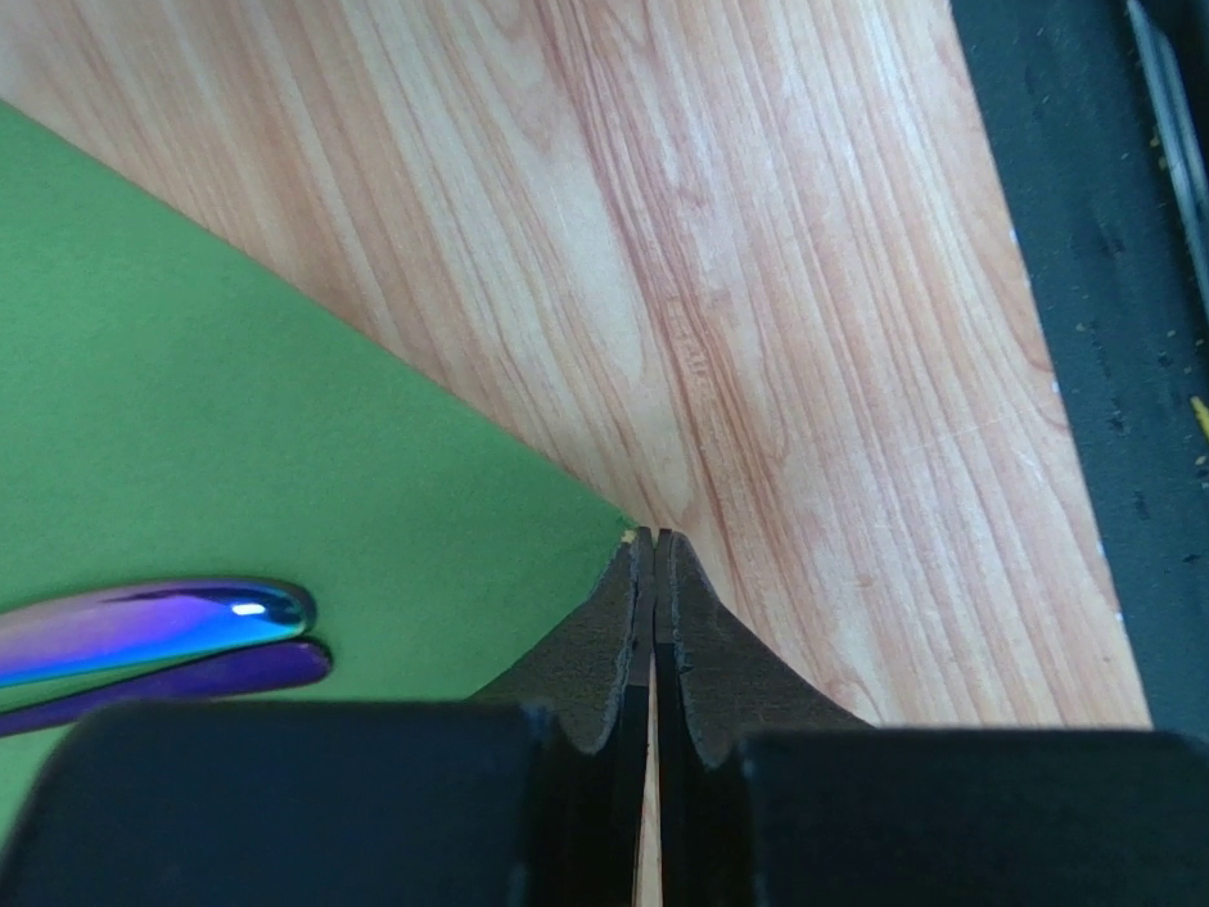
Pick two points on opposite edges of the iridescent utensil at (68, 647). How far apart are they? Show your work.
Physical size: about 1.6 cm
Endpoints: (61, 599), (72, 674)
Apparent size = sqrt((72 - 61)^2 + (674 - 599)^2) = 76 px
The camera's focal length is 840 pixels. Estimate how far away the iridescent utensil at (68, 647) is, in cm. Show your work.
Distance from the camera = focal length * physical size / apparent size = 840 * 1.6 / 76 = 17.7 cm
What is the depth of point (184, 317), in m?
0.163
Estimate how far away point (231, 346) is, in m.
0.164
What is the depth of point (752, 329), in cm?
15.8
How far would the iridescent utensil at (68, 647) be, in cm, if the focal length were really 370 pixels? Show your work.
Distance from the camera = focal length * physical size / apparent size = 370 * 1.6 / 76 = 7.8 cm
